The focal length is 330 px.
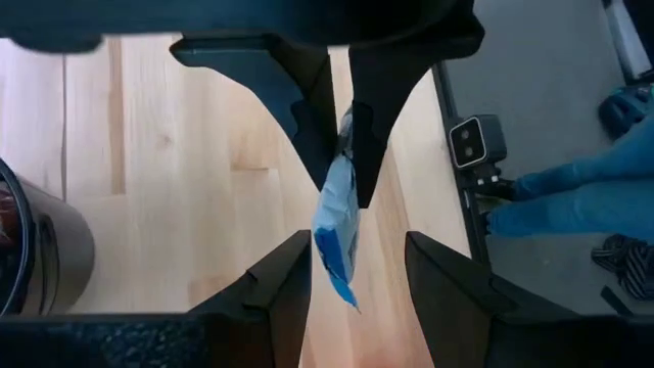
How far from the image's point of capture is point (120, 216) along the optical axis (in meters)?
0.275

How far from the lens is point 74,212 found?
25.4 centimetres

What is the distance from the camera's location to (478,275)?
74mm

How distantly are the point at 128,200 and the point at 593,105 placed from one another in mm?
2024

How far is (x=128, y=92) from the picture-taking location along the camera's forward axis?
0.973 feet

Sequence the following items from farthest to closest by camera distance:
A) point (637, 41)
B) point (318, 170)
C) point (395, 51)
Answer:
point (637, 41) > point (318, 170) > point (395, 51)

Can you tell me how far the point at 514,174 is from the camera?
4.569 ft

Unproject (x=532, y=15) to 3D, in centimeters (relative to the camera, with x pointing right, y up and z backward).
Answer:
(101.6, 85.8, -163.9)

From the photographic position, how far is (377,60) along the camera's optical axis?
7.9 cm

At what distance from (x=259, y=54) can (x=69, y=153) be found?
281 mm

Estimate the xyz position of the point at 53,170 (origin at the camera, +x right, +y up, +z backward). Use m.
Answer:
(-0.228, 0.014, -0.270)

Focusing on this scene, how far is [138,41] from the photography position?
0.308 m

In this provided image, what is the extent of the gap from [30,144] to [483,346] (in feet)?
1.153

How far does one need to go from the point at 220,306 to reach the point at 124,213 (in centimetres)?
26.5

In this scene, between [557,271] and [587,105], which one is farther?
[587,105]

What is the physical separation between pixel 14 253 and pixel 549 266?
158.7 centimetres

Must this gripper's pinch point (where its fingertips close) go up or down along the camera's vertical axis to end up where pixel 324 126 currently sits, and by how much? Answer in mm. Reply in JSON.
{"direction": "up", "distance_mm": 40}

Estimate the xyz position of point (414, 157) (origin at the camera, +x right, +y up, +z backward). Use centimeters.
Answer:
(8.9, 3.1, -35.1)

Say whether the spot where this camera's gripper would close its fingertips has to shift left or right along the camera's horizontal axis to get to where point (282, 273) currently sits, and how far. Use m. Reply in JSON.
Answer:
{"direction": "left", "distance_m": 0.021}

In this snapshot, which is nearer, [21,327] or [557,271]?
[21,327]

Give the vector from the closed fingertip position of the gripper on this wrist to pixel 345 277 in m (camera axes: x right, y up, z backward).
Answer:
(-0.005, -0.007, 0.013)

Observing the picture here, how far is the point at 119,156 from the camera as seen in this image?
28.4 cm

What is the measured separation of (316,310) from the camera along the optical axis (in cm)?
29.6

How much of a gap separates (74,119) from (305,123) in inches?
10.96

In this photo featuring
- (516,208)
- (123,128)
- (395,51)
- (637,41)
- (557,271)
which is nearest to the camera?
(395,51)

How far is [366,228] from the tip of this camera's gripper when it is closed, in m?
0.216

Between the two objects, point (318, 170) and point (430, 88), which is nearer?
point (318, 170)
